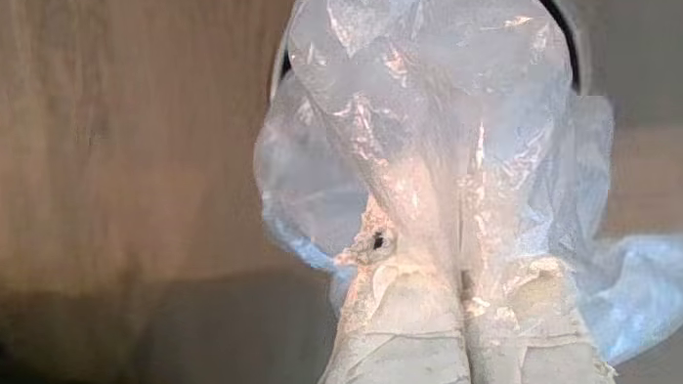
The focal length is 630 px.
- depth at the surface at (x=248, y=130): 69.2 cm
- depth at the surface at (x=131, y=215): 69.8 cm
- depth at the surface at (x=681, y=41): 70.9 cm
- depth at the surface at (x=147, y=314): 71.6 cm
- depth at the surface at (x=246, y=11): 67.3 cm
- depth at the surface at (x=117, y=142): 68.5 cm
